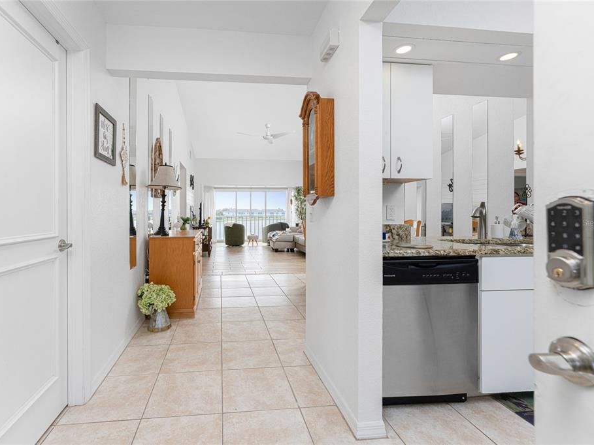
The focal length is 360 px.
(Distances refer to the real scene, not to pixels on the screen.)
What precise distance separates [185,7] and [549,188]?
96.2 inches

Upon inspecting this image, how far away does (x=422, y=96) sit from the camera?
248 cm

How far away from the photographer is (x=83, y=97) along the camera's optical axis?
6.71 ft

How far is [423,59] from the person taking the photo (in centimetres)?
246

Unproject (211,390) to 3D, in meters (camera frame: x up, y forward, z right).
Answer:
(-1.05, 2.22, -0.54)

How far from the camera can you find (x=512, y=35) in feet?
7.11

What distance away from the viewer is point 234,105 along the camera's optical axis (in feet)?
27.1

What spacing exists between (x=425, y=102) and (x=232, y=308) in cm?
296

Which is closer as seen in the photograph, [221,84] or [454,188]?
[454,188]

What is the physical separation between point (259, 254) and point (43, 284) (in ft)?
25.7

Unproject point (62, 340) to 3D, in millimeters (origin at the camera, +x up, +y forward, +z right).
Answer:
(-666, 1968, -1318)

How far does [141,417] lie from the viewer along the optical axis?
75.7 inches

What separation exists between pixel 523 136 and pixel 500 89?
0.63 m

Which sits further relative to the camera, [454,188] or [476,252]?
[454,188]

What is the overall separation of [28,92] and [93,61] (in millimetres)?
707

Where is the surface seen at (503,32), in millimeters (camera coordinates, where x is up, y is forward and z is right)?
(1108, 2122, 1199)

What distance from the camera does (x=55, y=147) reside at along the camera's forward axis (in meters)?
1.87

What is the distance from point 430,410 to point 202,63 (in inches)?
106

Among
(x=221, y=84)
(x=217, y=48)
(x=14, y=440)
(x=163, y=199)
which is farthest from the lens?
(x=221, y=84)

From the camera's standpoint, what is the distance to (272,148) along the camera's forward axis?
36.3ft

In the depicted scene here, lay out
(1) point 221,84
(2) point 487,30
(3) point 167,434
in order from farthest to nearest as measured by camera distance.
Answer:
(1) point 221,84
(2) point 487,30
(3) point 167,434

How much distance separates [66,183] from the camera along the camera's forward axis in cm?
199
